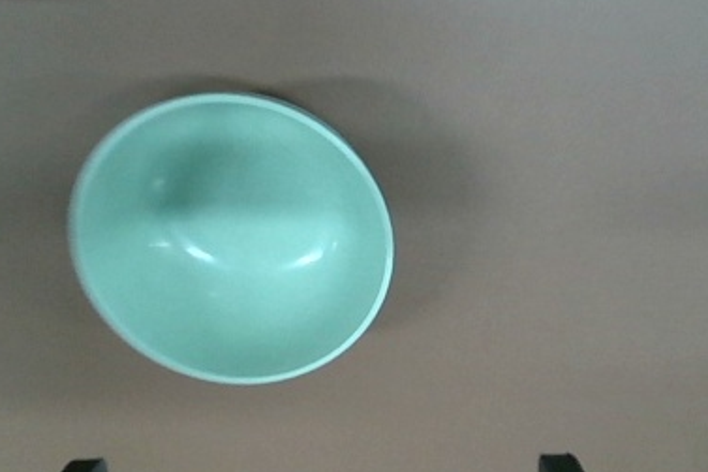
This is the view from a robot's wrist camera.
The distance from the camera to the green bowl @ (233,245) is 355 mm.
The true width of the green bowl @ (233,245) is 137 mm.
